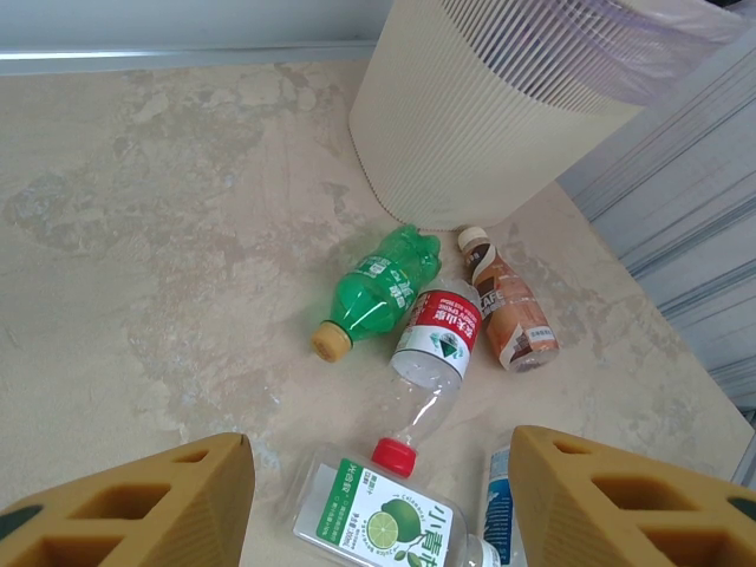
Treated as a south-up map, would the red-label bottle @ (x=436, y=343) lie to the north of the lime bottle @ (x=378, y=520)?
No
Which direction, left or right, do you sweep the red-label bottle @ (x=436, y=343) to get it closer to the gripper, as the camera sees it?
Left
